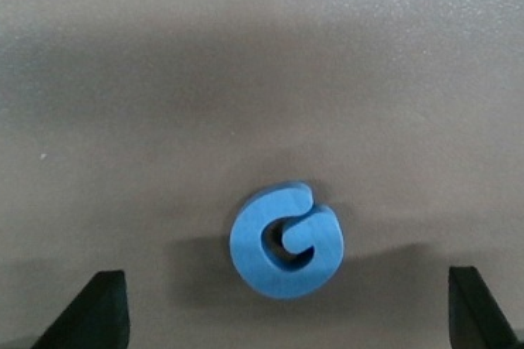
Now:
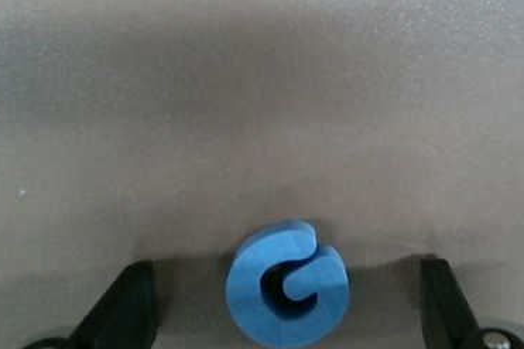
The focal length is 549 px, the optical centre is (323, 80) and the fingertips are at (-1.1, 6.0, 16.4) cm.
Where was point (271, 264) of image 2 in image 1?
[271, 219]
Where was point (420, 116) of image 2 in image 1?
[420, 108]
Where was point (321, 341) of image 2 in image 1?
[318, 293]
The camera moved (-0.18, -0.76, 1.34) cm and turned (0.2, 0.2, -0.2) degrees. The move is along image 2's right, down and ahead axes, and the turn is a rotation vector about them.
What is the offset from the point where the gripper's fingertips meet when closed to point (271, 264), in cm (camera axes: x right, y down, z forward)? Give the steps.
Same point in image 1: (271, 219)
Lens distortion: small
Corrected for the turn = (271, 219) rotated by (-0.2, -0.2, 0.2) degrees = (269, 221)
Parallax in y = 221 - 264 = -43 px
Pixels from centre = 221 - 80 = 141 px
Depth = (focal length * move down - pixels from centre * move ahead) / parallax = (549 * (-0.76) - 141 * 1.34) / (-43) = (-417.24 - 188.94) / (-43) = -606.18 / (-43) = 14.1 cm
Right of the camera = (x - centre x) * depth / focal length = (271 - 323) * 14.1 / 549 = -1.3 cm
Down from the camera = (y - centre y) * depth / focal length = (264 - 80) * 14.1 / 549 = 4.7 cm
Offset = (right, down, depth) - fingertips = (-1.3, 4.7, 14.1) - (-1.1, 6.0, 16.4) = (-0.2, -1.3, -2.3) cm
Between the fingers? maybe
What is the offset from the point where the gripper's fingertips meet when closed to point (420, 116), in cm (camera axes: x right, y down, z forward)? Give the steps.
Same point in image 1: (420, 108)
Lens distortion: small
Corrected for the turn = (420, 108) rotated by (-0.2, -0.2, 0.2) degrees = (418, 110)
Parallax in y = 110 - 116 = -6 px, too small to triangulate
Depth by eye ≈ 14.5 cm
Right of the camera = (x - centre x) * depth / focal length = (420 - 323) * 14.5 / 549 = 2.6 cm
Down from the camera = (y - centre y) * depth / focal length = (116 - 80) * 14.5 / 549 = 1.0 cm
Offset = (right, down, depth) - fingertips = (2.6, 1.0, 14.5) - (-1.1, 6.0, 16.4) = (3.7, -5.0, -1.9) cm
Between the fingers? no
